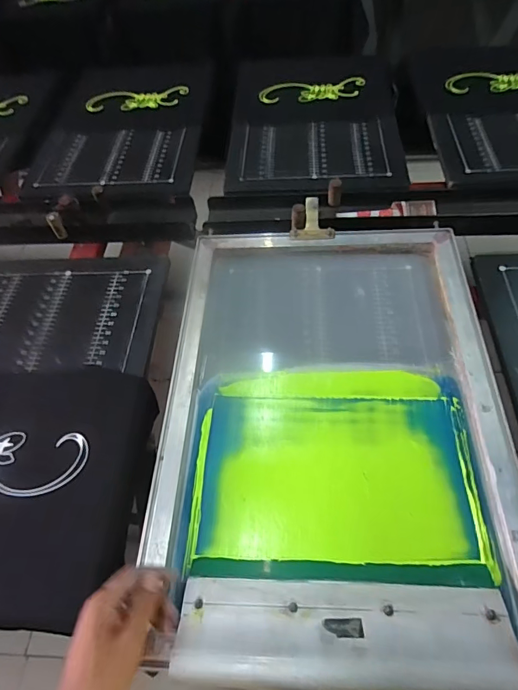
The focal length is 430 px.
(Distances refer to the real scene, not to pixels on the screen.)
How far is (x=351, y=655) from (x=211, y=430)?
31.5cm

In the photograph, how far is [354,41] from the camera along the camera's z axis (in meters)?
1.49

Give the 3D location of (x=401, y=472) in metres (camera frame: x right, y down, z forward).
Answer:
(0.187, 0.166, 0.561)

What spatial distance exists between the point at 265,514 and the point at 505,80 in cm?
115.7

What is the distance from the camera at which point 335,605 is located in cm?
46.6

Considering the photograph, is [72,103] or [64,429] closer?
[64,429]

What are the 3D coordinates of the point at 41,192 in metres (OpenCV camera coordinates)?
(-0.489, -0.343, 0.964)

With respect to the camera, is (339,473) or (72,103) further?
(72,103)

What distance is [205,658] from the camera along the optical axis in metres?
0.44

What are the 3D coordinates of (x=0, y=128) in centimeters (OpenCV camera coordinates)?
(-67.3, -56.5, 111.9)

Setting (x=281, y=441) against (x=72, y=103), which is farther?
(x=72, y=103)

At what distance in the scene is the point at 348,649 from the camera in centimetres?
43.3

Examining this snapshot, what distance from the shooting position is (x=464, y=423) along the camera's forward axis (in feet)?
1.94

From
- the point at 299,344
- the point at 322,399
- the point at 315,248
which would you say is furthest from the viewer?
the point at 315,248

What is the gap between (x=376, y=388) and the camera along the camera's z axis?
636 millimetres

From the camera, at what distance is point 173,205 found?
2.905 feet

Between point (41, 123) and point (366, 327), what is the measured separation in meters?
0.99

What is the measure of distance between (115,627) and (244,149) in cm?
93.3

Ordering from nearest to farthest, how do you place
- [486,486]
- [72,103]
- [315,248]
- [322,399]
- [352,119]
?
[486,486], [322,399], [315,248], [352,119], [72,103]

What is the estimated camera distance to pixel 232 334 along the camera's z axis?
71.4 centimetres

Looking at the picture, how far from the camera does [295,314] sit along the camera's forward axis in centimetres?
73.2

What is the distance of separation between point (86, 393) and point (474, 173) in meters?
0.85

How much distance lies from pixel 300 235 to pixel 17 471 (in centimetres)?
59.6
